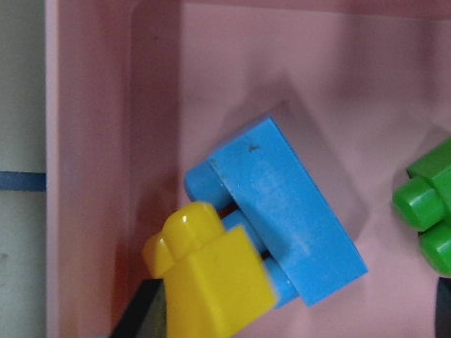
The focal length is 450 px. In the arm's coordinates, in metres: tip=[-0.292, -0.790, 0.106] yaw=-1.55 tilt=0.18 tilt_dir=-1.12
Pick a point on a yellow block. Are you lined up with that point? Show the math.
Yellow block: pixel (219, 286)
Going straight down, the gripper lands at: (273, 231)
Error right in the picture ≈ -0.029 m
Error up in the picture ≈ -0.014 m
Picture right, in the arm's axes = (cos(yaw), sin(yaw)) = (cos(-1.55), sin(-1.55)) = (0.021, -1.000)
Picture up, in the arm's axes = (-sin(yaw), cos(yaw)) = (1.000, 0.021)
Move = error right × picture right + error up × picture up = -0.029 × (0.021, -1.000) + (-0.014) × (1.000, 0.021) = (-0.015, 0.029) m
New position = tip + move = (-0.292, -0.790) + (-0.015, 0.029) = (-0.307, -0.761) m
Length of the move = √((-0.015)² + 0.029²) = 0.033 m
Lined up (within 0.02 m)? 0.033 ≥ 0.02, so no
